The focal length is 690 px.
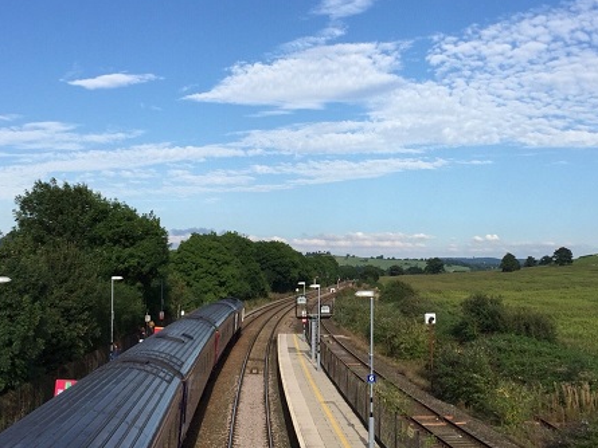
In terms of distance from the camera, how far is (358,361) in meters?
40.2

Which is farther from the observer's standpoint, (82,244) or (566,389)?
(82,244)

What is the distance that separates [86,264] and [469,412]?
872 inches

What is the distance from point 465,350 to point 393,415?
9.77 meters

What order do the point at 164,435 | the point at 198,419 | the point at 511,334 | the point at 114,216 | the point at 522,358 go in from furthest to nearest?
the point at 114,216
the point at 511,334
the point at 522,358
the point at 198,419
the point at 164,435

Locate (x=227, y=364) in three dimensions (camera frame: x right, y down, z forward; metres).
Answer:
(-4.19, 8.33, 41.15)

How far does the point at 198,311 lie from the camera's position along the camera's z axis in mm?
42521

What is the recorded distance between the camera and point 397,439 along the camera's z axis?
20.0 m

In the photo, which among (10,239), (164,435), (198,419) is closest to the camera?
(164,435)

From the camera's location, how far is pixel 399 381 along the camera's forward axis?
33.9m

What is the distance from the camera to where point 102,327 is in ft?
145

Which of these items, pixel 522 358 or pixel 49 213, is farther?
pixel 49 213

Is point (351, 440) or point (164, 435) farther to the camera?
point (351, 440)

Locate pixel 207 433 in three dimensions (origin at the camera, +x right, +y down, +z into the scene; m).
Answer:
(-3.10, 7.19, 23.77)

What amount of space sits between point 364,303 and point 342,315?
19.5 feet

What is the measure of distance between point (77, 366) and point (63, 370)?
2.18 metres

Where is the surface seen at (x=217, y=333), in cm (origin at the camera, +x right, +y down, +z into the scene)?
(-399, 537, 3404)

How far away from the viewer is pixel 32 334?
87.3 ft

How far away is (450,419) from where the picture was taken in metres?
25.1

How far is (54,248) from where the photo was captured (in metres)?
39.3

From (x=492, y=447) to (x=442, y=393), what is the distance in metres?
10.8

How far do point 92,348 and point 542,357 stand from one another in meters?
24.9

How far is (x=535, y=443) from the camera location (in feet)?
75.1
